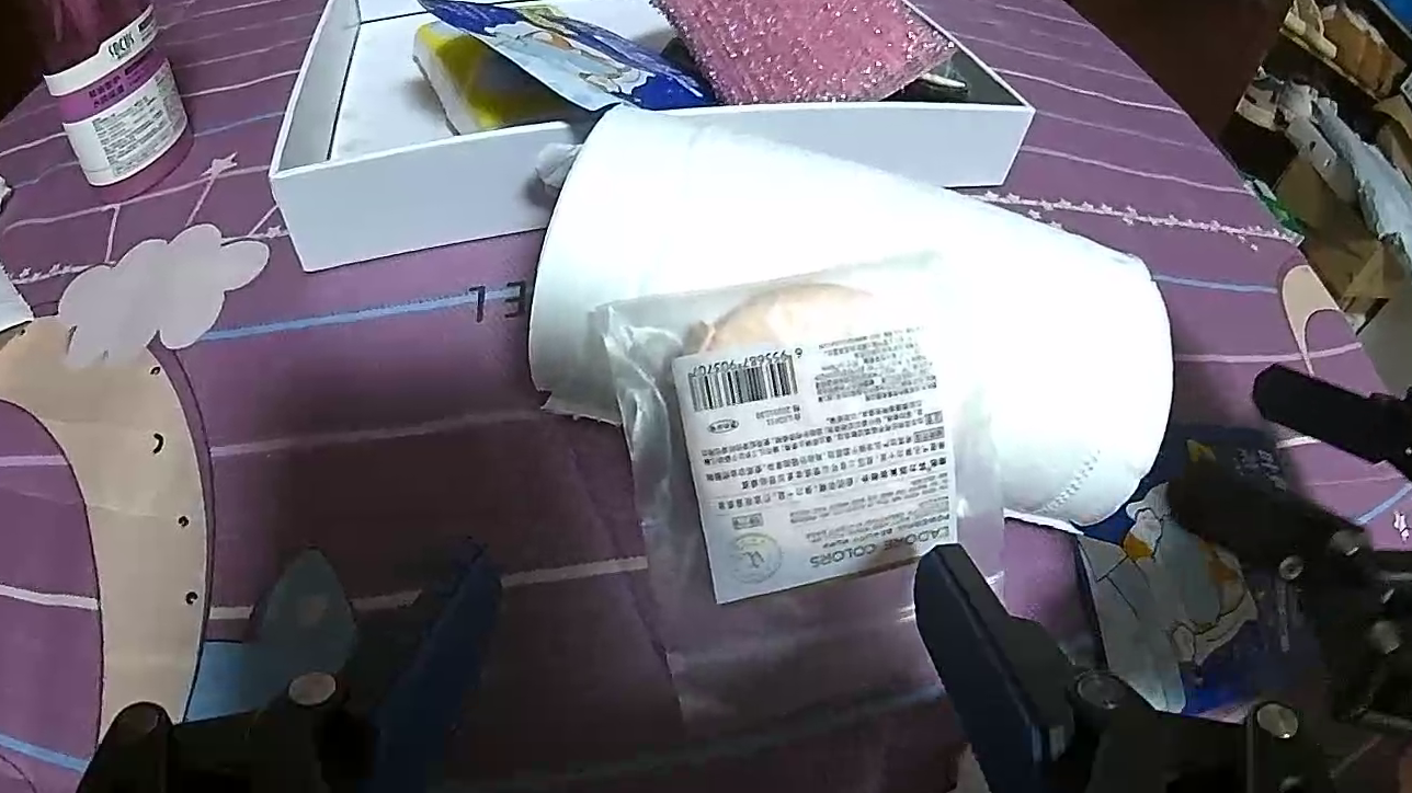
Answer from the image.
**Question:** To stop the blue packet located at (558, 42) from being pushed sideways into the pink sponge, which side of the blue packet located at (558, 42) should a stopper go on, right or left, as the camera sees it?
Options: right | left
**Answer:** right

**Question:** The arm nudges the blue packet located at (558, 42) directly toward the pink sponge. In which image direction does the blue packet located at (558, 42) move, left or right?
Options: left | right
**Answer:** right

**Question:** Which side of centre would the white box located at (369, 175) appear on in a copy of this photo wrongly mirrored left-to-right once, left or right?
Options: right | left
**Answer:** right

